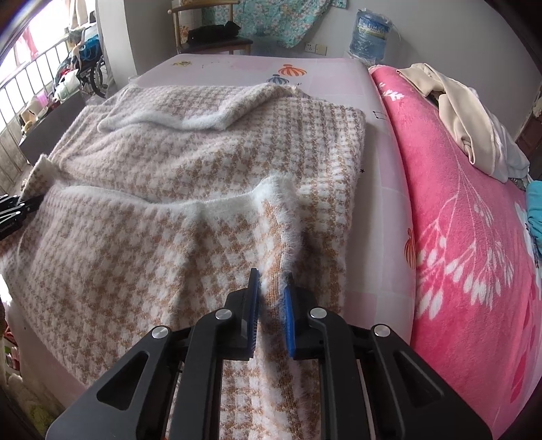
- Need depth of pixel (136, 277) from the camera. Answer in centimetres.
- About 12.4 centimetres.
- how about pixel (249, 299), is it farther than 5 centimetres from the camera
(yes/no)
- Yes.
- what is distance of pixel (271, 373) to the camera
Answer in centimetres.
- About 8.7 centimetres.
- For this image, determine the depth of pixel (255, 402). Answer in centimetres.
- About 9.4 centimetres.
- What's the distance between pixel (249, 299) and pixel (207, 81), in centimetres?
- About 41.1 centimetres.
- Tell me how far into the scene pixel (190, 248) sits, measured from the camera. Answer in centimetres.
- About 13.1 centimetres.
